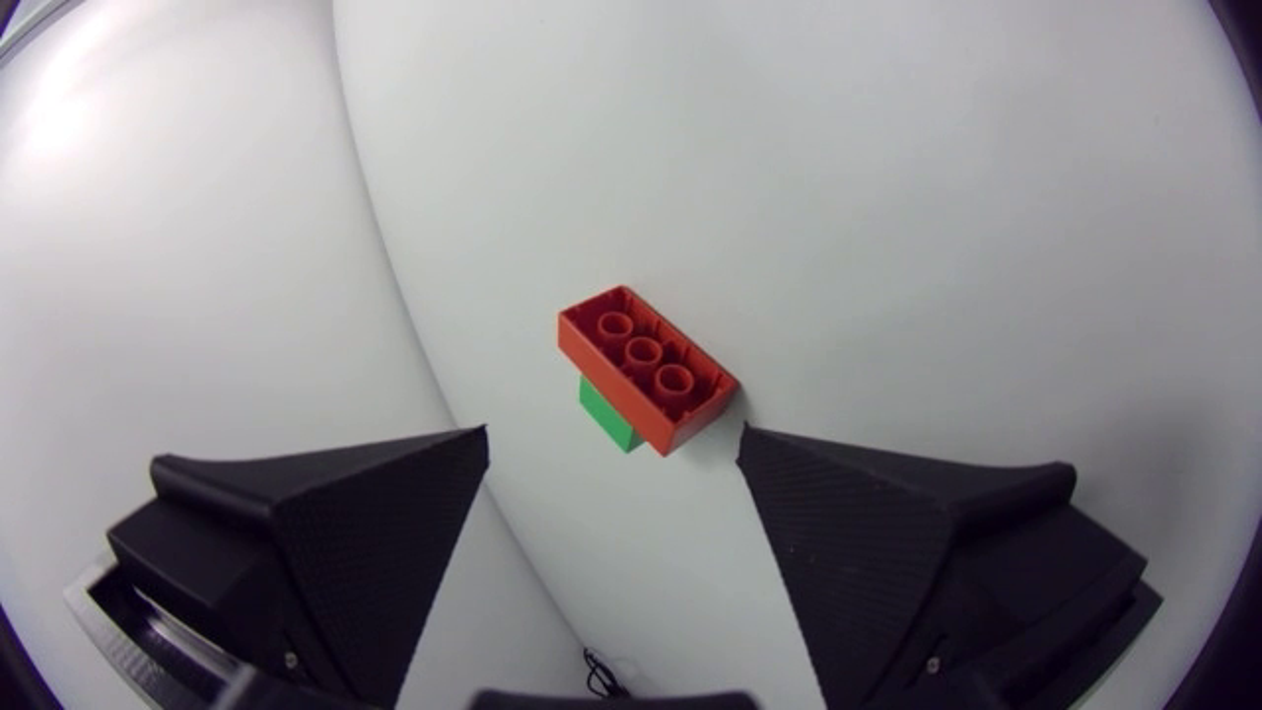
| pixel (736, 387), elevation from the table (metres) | 0.000 |
